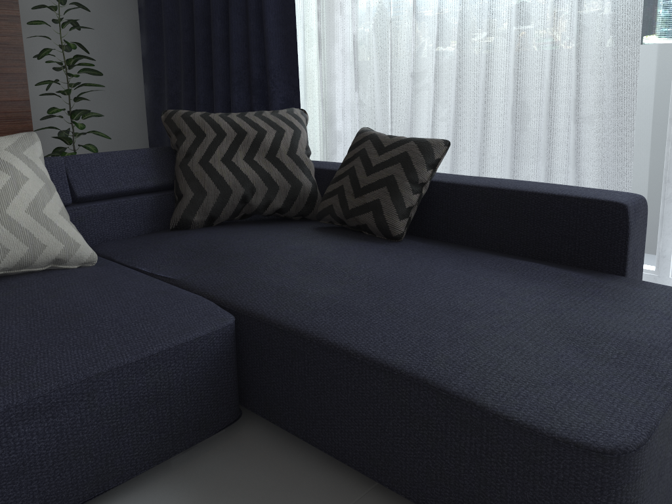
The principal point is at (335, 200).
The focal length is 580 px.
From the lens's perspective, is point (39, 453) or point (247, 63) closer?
point (39, 453)

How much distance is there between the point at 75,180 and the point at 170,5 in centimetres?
225

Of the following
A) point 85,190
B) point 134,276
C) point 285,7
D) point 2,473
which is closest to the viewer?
point 2,473

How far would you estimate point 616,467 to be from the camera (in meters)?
0.85

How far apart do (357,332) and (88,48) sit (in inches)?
136

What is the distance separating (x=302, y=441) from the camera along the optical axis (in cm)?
136

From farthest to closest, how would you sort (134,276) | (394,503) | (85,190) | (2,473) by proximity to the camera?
(85,190) > (134,276) > (394,503) > (2,473)

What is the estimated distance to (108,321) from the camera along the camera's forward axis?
50.8 inches

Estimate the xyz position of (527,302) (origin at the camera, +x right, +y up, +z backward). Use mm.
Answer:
(442, -235, -1336)

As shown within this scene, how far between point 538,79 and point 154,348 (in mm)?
1846

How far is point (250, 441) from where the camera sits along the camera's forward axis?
53.6 inches

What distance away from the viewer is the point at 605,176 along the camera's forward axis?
2219 millimetres

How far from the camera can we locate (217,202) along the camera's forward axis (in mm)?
2100

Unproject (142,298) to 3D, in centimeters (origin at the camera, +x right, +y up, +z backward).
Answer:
(-48, -24, -143)

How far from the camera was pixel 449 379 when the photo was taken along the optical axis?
1032 mm

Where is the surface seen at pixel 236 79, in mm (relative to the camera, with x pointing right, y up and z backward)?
(-593, 719, -3457)

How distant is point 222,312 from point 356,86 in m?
1.78

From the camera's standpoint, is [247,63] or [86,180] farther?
[247,63]

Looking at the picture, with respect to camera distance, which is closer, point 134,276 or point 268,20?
point 134,276

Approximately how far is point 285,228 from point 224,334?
0.77 meters

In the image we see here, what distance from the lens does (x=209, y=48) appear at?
12.1ft

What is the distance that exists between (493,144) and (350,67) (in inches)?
35.3

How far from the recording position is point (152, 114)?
13.8 feet
